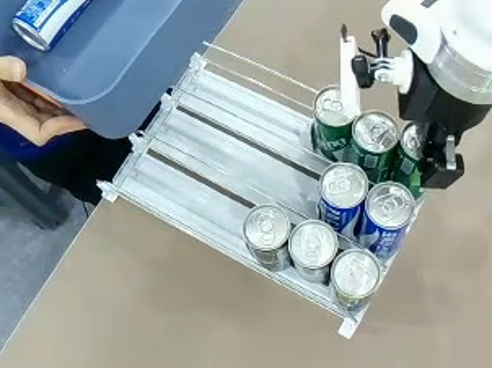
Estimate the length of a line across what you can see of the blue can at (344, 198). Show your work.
Real size ≈ 4.6 cm
Opposite edges: (321, 191), (363, 204)
Size in pixels = √((363 − 321)² + (204 − 191)²) = 44 px
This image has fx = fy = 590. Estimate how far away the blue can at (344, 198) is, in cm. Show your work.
Depth = focal length × real size ÷ size in pixels = 590 × 4.6 ÷ 44 = 61.7 cm
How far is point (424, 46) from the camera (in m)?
0.454
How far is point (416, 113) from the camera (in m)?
0.509
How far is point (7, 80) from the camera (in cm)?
51.8
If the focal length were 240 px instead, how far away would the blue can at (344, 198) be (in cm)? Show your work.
Depth = focal length × real size ÷ size in pixels = 240 × 4.6 ÷ 44 = 25.1 cm
